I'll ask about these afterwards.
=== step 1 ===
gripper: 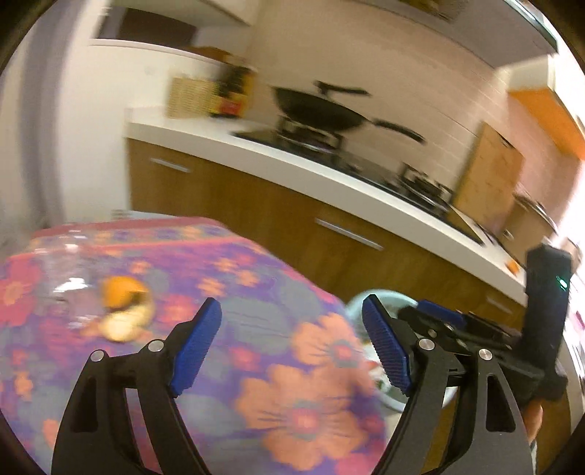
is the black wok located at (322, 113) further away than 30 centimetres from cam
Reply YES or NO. YES
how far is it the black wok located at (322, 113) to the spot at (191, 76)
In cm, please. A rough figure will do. 52
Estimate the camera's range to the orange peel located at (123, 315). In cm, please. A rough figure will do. 17
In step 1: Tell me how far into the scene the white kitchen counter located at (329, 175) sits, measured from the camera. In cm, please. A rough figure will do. 42
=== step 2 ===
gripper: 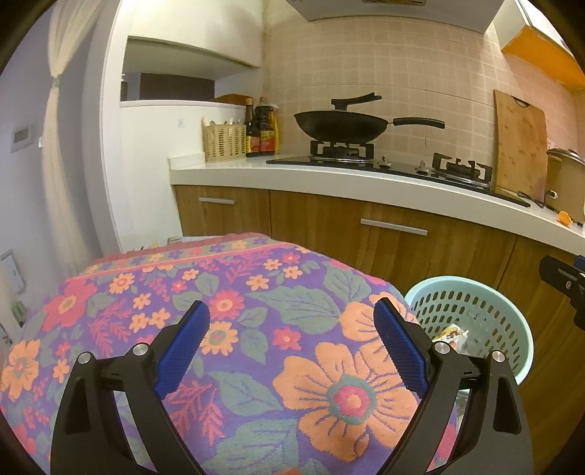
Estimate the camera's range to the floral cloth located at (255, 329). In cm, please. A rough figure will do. 21
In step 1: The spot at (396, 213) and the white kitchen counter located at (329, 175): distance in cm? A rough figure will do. 15
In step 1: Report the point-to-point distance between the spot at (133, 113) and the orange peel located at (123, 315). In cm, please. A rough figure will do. 62
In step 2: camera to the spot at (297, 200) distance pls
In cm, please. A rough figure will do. 51
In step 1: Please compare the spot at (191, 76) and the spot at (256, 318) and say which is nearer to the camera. spot at (256, 318)
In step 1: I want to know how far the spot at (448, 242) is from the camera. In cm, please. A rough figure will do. 38
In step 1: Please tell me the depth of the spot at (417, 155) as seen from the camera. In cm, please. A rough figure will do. 81
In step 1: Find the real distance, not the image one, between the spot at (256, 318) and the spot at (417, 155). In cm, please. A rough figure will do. 93
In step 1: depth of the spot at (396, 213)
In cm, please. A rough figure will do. 39
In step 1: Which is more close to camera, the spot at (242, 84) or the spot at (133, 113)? spot at (133, 113)
